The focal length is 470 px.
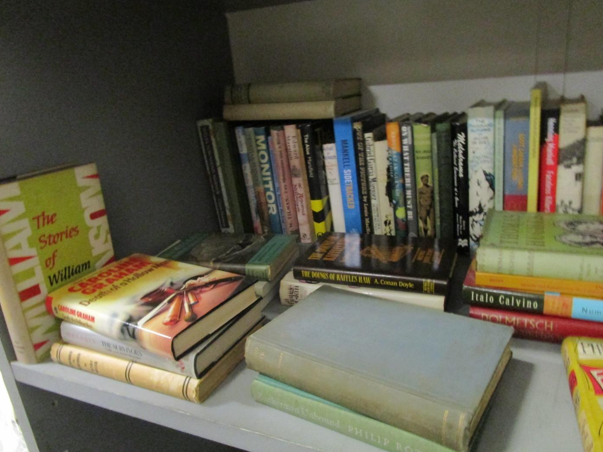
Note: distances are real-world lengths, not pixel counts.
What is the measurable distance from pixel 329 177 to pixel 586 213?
1.42 ft

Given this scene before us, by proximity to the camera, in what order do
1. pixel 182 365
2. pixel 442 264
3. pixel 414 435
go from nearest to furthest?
pixel 414 435
pixel 182 365
pixel 442 264

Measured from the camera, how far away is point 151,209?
907 millimetres

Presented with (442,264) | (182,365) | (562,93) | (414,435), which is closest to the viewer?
(414,435)

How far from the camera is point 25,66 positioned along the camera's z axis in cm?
68

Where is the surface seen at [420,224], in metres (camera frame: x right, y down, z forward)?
(0.22, 0.00, 0.85)

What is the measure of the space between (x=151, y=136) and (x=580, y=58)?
789 mm

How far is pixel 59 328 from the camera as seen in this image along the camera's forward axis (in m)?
0.70

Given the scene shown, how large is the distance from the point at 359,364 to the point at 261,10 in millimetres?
845

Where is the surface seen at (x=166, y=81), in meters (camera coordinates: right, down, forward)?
(-0.27, -0.28, 0.92)

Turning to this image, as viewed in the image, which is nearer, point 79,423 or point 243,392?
point 243,392

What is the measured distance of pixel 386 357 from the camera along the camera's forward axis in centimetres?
53

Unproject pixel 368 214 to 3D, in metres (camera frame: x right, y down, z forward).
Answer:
(0.13, -0.02, 0.89)

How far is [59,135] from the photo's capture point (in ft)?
2.40

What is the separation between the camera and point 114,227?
2.72 ft

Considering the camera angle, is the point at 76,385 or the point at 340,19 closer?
the point at 76,385

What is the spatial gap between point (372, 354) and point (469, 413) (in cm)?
13

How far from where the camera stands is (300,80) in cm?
106

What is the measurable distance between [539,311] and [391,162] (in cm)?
35

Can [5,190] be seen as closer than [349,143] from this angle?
Yes

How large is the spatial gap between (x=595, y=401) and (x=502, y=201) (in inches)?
14.9

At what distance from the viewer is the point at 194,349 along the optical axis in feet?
1.93

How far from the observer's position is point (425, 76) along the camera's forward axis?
3.07 feet
